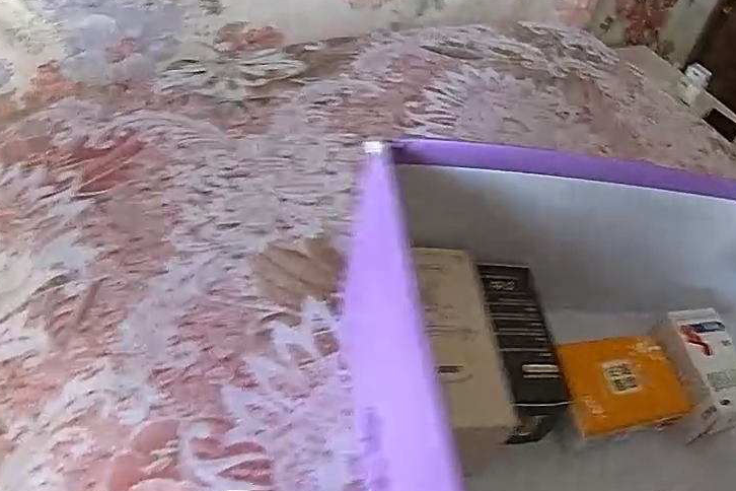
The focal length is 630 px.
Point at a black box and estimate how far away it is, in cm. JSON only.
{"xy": [527, 349], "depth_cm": 29.1}
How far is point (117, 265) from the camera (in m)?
0.315
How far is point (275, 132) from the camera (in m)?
0.414
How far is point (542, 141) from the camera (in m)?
0.487
